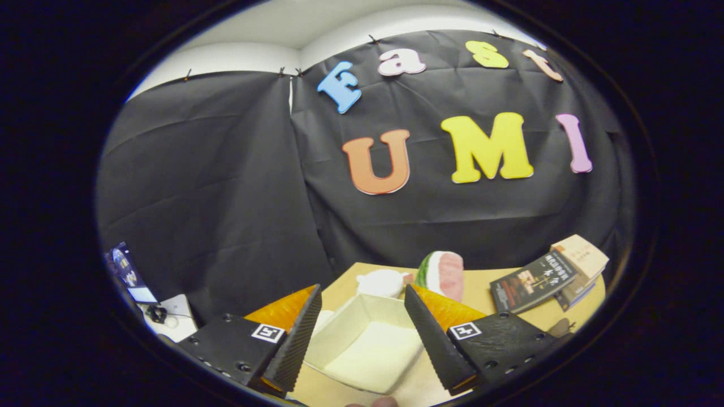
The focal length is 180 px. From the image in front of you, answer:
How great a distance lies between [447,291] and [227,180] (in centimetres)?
100.0

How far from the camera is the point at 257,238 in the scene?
0.76 meters

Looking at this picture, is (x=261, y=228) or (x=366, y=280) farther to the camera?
(x=261, y=228)

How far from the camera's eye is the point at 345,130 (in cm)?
84.7

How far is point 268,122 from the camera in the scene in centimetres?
80.9

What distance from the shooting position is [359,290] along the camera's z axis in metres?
0.54

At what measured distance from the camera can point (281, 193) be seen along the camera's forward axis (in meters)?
0.87

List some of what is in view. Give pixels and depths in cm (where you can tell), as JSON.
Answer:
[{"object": "small screen", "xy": [126, 271]}, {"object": "white storage box", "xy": [367, 345]}, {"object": "watermelon-slice toy", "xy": [442, 274], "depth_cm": 43.5}, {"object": "wooden table", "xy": [481, 288], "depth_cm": 46.5}]

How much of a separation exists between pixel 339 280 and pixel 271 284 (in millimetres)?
387

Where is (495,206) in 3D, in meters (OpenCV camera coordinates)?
(0.507, -0.001, 0.593)

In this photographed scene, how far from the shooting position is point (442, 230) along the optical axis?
71.7 cm

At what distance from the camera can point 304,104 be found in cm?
87.6

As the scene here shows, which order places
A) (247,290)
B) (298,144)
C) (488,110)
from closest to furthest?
(488,110) < (247,290) < (298,144)

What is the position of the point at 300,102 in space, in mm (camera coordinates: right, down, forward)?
(-405, -726, 874)

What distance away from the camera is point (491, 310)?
0.34 metres

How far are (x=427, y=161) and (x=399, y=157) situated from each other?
12.7cm

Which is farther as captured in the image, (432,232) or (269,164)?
(269,164)

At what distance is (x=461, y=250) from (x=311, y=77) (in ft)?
4.58
